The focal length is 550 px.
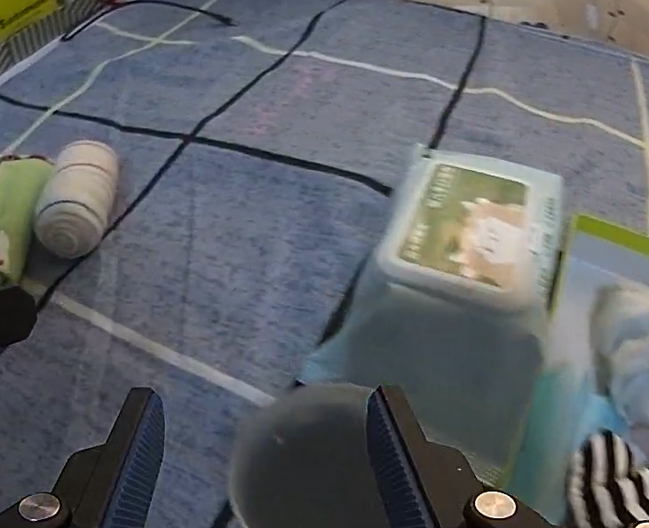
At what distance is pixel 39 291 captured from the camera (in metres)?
0.302

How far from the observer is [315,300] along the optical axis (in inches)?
11.55

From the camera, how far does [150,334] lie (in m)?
0.282

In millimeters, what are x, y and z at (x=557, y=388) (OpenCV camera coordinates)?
(102, 53, 218)

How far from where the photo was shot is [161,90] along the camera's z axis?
0.449m

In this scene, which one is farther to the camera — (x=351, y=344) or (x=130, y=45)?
(x=130, y=45)

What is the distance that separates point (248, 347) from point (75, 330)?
10.1cm

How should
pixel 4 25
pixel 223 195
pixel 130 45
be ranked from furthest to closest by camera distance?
pixel 4 25 > pixel 130 45 > pixel 223 195

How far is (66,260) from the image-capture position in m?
0.318

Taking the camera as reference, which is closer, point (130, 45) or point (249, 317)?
point (249, 317)

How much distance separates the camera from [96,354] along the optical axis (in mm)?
272

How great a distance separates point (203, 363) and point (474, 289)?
0.141 m

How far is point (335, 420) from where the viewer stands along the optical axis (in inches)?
7.41

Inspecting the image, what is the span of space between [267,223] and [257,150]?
7.0cm

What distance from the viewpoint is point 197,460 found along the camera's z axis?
23.5cm

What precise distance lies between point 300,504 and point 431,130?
298 mm

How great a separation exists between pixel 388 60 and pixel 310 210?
209 millimetres

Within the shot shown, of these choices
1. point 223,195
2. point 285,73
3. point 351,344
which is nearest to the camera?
point 351,344

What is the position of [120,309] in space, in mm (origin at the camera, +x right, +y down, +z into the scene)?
(-115, 26, 293)

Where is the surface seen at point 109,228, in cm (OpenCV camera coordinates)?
(-14.0, -2.4, 33.9)

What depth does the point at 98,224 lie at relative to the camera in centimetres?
30.7

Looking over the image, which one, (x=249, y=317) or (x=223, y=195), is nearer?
(x=249, y=317)

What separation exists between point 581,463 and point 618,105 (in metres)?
0.353
